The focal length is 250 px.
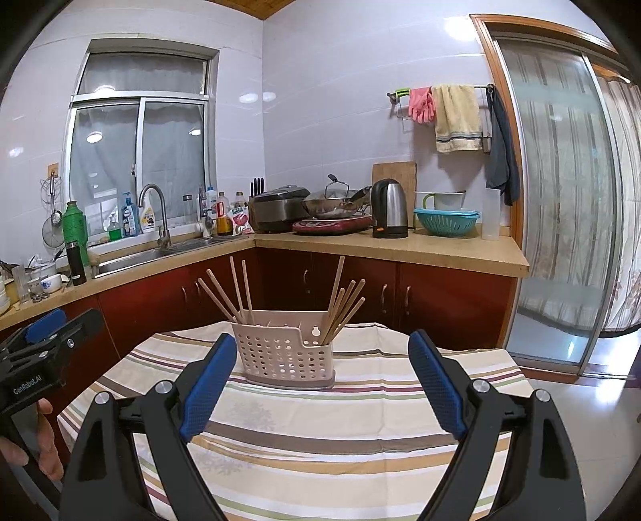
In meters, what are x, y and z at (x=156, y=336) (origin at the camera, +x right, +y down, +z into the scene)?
(-0.519, 0.209, 0.624)

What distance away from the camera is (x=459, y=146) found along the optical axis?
2.845 feet

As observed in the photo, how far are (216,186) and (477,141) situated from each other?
1.604 meters

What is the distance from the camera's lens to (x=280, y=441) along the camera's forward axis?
318mm

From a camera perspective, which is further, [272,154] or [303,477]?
[272,154]

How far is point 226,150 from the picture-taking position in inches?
59.86

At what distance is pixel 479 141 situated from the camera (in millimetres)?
835

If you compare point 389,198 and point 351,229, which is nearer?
point 389,198

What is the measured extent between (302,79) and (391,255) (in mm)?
1518

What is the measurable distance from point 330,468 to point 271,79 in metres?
2.279

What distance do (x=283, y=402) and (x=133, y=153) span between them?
5.524 feet

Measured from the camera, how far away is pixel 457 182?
1021 mm

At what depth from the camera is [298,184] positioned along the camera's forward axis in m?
1.650

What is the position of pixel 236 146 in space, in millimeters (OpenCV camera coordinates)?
(-631, -920, 1584)

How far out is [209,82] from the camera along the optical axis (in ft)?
4.409

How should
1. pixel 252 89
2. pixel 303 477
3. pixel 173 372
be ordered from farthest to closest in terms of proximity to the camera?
pixel 252 89, pixel 173 372, pixel 303 477

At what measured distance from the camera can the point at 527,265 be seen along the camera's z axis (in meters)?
0.484
